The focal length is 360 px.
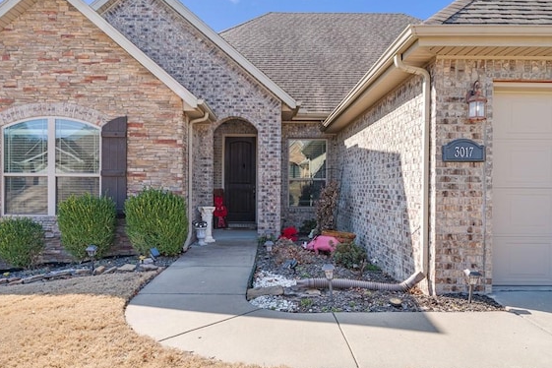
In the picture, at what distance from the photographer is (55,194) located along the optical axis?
706 cm

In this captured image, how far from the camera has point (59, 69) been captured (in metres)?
7.00

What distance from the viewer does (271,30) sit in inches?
540

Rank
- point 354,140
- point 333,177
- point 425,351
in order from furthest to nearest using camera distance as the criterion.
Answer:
point 333,177, point 354,140, point 425,351

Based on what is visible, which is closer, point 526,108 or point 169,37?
point 526,108

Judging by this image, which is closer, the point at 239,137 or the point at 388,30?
the point at 239,137

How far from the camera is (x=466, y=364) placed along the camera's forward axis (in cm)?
293

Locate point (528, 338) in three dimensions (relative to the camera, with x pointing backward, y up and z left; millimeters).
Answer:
(-3396, -1440, -2347)

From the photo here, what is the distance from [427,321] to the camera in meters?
3.80

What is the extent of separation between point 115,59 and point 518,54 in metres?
6.61

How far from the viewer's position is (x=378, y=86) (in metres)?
5.85

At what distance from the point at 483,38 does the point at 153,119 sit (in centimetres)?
566

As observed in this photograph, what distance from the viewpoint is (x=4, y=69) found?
698 cm

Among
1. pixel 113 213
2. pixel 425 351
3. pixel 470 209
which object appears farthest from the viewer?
pixel 113 213

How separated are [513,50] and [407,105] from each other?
1.39m

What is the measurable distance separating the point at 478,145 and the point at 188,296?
4.04m

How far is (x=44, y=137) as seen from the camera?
23.0ft

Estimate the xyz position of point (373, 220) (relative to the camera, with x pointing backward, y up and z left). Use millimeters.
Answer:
(-6891, -698, -1837)

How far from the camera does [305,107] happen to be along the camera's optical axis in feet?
33.8

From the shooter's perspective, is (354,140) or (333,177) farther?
(333,177)

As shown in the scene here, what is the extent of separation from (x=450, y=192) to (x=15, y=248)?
7267 millimetres

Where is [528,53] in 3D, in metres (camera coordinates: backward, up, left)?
(-4.43, 1.56, -3.02)

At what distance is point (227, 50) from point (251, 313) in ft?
23.5
